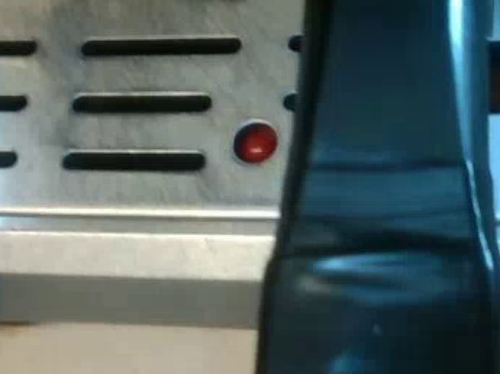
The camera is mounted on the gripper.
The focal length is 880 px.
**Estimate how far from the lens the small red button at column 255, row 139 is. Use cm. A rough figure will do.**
21 cm

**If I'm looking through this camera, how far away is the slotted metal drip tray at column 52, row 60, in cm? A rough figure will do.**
23 cm

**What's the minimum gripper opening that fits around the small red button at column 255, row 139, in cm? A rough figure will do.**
1 cm

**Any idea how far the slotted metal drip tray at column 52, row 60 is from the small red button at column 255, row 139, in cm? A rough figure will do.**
6 cm

